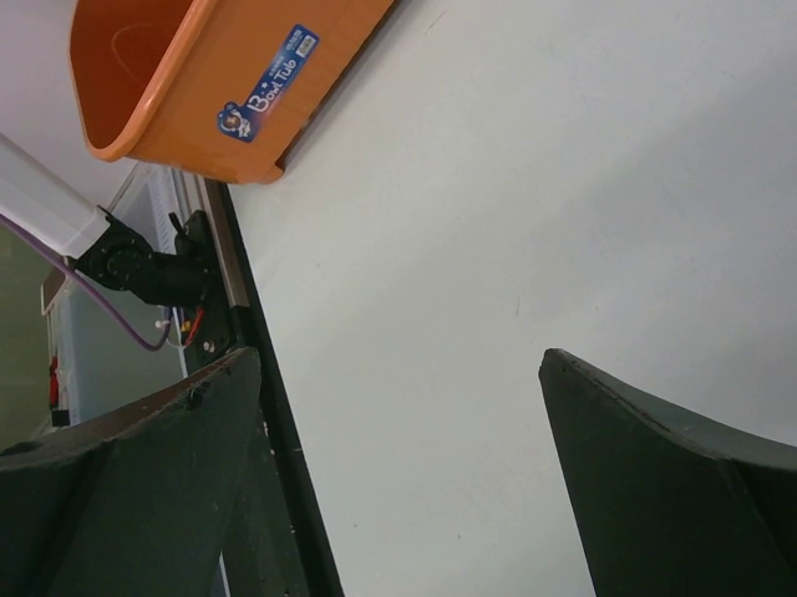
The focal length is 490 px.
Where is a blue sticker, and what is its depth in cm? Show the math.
Position in the image: (239, 121)
Edge pixels: (229, 136), (303, 27)
Apparent size = √((303 - 229)² + (136 - 27)²) = 132 px
True size ≈ 12.0 cm
Depth = focal length · true size / apparent size = 490 · 12.0 / 132 = 44.5 cm
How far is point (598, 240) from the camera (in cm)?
30.8
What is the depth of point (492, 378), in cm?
34.3
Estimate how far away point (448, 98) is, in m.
0.399
